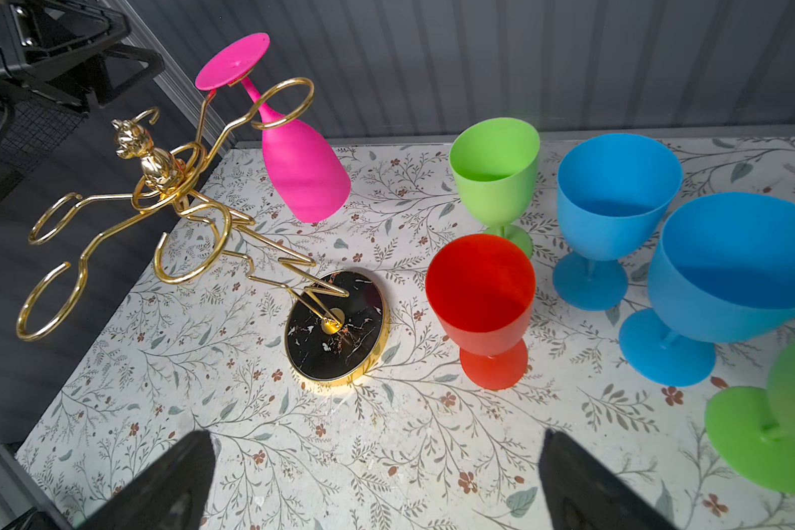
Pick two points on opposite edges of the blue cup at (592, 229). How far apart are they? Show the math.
Physical size: about 18.1 cm
Edges: (559, 294), (640, 136)
Size in the image = sqrt((640 - 559)^2 + (294 - 136)^2) = 178 px
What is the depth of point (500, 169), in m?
0.374
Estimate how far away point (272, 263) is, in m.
0.603
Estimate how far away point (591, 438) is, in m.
0.321
